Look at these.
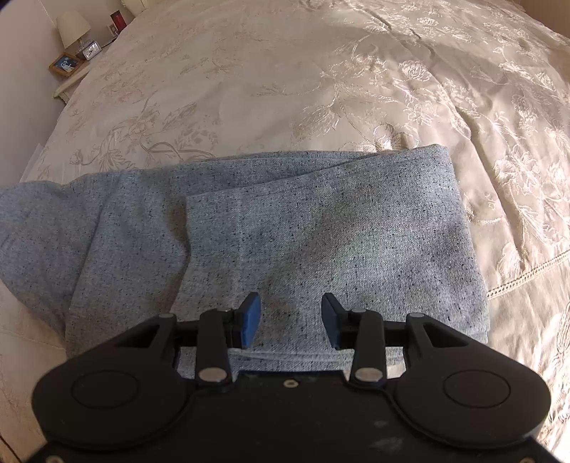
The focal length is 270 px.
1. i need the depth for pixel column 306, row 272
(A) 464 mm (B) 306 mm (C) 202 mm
(C) 202 mm
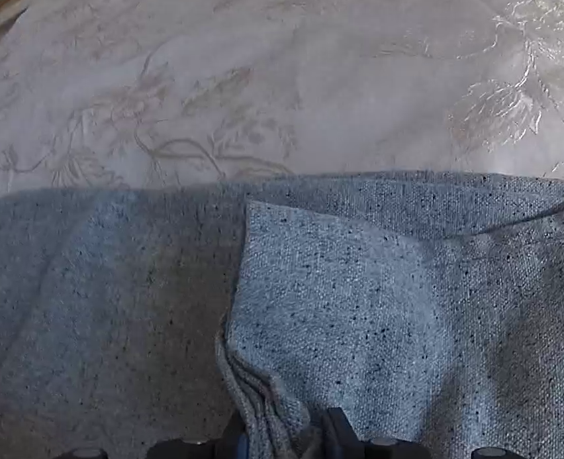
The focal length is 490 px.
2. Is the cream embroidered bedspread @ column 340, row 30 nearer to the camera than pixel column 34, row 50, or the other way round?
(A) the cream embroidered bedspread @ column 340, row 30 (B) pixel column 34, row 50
(A) the cream embroidered bedspread @ column 340, row 30
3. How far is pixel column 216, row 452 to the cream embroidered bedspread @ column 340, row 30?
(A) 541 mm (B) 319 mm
(B) 319 mm
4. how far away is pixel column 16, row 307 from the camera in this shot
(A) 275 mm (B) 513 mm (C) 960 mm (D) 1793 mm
(A) 275 mm
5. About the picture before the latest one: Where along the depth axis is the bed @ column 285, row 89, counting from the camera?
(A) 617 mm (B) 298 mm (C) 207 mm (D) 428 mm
(B) 298 mm
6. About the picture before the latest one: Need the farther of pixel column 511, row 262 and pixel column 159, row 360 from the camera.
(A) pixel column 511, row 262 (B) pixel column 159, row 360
(A) pixel column 511, row 262
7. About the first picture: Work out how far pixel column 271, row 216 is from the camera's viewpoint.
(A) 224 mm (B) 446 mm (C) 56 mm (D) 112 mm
(A) 224 mm
